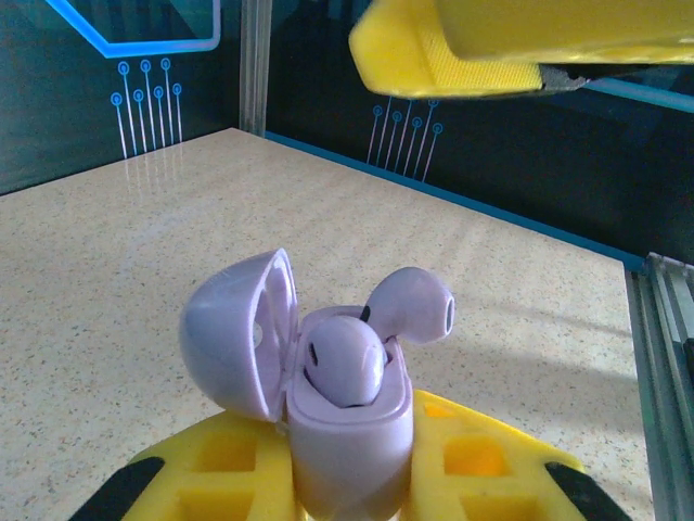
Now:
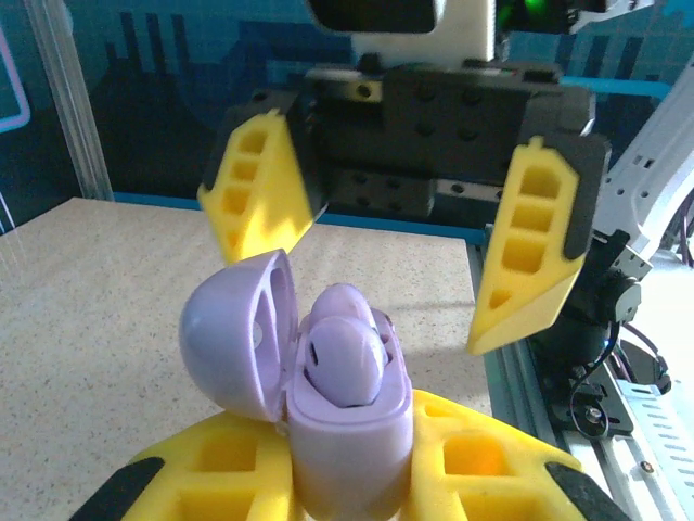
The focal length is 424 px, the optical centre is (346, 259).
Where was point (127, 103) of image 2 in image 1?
[303, 46]
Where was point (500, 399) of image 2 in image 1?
[655, 447]
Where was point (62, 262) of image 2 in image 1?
[217, 180]
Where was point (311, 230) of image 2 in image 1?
[454, 210]
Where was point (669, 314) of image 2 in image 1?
out of view
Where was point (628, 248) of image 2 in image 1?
out of view
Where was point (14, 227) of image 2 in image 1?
[181, 141]
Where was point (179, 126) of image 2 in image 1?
[346, 78]
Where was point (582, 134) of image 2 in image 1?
moved
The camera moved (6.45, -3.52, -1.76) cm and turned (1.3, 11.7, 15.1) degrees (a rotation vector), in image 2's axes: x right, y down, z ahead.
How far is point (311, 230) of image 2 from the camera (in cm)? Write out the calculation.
In image 1: (454, 210)
Lens distortion: small
Without the rotation = (454, 210) rotated by (-1.3, -11.7, -15.1) degrees = (351, 206)
Parallax in x = 351 - 311 = 40 px
Pixels from centre = 351 - 346 = 5 px
Depth = (focal length * move right - pixels from centre * move ahead) / parallax = (424 * 6.45 - 5 * (-1.76)) / 40 = (2734.8 - (-8.8)) / 40 = 2743.6 / 40 = 68.6 cm
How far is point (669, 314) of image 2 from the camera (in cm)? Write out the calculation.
In image 1: out of view, so can't triangulate
Depth ≈ 53.3 cm
